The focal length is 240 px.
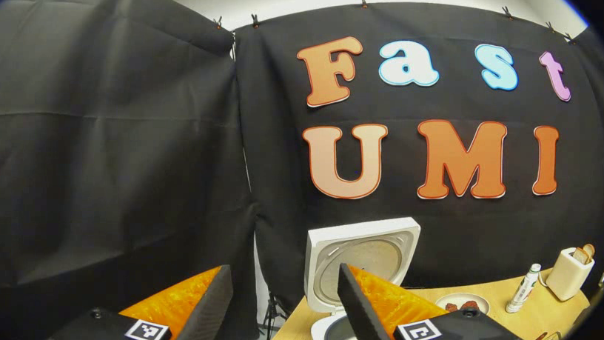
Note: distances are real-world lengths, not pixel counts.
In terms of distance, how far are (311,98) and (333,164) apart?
277mm

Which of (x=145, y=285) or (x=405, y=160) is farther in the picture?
(x=405, y=160)

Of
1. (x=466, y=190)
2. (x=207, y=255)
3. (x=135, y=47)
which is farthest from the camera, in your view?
(x=207, y=255)

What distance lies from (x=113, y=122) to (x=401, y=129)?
33.18 inches

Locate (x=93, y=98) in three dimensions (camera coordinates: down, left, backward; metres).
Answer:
(-0.206, 0.516, -0.394)

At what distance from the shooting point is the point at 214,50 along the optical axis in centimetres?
81.0

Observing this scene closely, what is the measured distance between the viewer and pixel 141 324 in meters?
0.058

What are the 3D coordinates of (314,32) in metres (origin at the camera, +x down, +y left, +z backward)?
(-0.606, -0.062, -0.783)

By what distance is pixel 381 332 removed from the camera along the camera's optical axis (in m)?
0.071

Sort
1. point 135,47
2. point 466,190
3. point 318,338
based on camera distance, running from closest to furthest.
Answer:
point 318,338, point 135,47, point 466,190

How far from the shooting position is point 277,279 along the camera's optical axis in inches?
40.10

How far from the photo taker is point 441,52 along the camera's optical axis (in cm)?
63.4

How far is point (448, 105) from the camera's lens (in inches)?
25.40

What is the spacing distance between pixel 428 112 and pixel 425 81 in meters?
0.125

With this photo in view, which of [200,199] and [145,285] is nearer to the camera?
[145,285]

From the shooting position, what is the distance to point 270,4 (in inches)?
33.54

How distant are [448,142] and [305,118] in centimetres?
49.9

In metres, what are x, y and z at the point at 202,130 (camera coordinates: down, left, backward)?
(-0.158, 0.341, -0.755)

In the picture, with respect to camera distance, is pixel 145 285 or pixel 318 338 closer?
pixel 318 338

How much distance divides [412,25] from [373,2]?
0.205 metres

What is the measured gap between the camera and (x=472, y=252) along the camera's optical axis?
0.623 metres

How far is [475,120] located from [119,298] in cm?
124.2

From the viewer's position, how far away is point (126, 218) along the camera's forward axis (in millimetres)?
486
